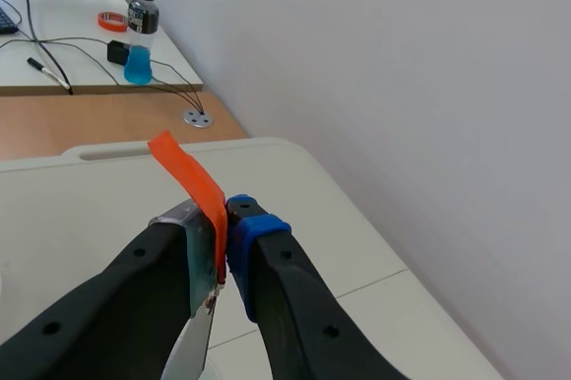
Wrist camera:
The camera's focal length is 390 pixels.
The object referred to as the blue solution at pixel [139, 61] is roughly 9.1 cm long.
